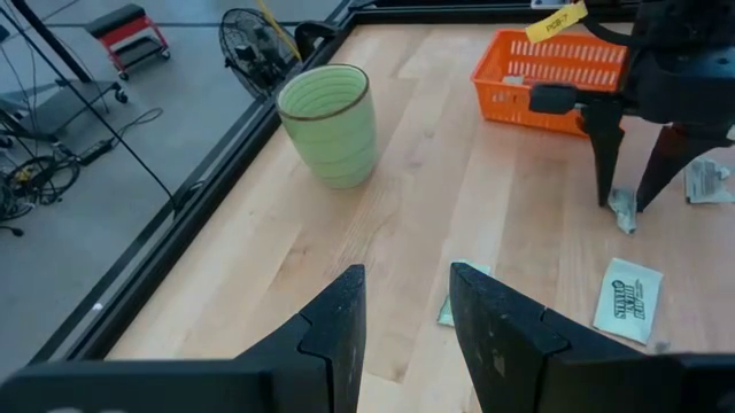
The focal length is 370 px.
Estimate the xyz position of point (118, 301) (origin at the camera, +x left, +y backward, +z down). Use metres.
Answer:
(0.231, -0.338, 0.083)

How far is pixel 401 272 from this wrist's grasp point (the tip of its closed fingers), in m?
0.213

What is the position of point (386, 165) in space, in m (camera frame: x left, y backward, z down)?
(-0.017, -0.407, -0.049)

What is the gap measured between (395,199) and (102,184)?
2.229 meters

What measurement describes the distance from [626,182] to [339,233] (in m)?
0.269

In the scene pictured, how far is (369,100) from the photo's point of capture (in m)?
0.334

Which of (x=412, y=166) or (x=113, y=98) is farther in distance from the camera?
(x=113, y=98)

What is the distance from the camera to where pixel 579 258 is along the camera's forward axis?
0.976 ft

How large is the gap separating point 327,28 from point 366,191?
342 millimetres

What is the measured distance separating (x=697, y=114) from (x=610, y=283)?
0.128m

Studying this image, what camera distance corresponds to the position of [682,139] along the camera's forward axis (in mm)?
265

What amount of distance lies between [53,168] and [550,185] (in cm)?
272.4

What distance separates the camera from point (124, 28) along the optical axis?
273.9 centimetres

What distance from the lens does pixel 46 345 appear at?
141.2cm

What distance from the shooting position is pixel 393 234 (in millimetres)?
347

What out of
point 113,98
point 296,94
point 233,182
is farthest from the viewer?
point 113,98

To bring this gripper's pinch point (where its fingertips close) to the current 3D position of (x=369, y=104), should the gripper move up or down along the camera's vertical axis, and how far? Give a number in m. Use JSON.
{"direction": "up", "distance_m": 0.114}

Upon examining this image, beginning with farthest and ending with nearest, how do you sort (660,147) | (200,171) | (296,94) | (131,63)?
(131,63) → (200,171) → (296,94) → (660,147)

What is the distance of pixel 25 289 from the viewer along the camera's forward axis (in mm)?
1619

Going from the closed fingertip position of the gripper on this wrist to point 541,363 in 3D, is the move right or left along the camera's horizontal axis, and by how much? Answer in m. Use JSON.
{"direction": "right", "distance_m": 0.017}

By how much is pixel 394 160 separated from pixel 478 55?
22.6cm

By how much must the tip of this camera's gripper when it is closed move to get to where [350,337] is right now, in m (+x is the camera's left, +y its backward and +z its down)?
(0.014, 0.033, 0.007)

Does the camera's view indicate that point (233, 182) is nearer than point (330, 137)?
No

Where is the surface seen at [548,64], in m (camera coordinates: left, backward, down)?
(-0.210, -0.436, -0.173)

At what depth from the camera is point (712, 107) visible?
216mm

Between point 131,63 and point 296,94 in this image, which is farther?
point 131,63

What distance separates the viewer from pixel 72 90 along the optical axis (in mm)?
2442
